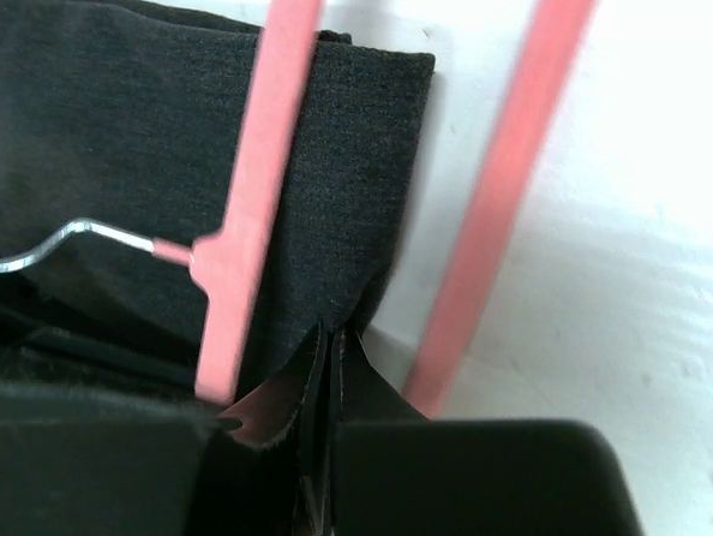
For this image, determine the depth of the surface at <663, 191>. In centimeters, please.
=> 10.9 cm
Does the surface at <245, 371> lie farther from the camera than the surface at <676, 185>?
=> yes
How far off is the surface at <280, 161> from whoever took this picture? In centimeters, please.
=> 13.6 cm
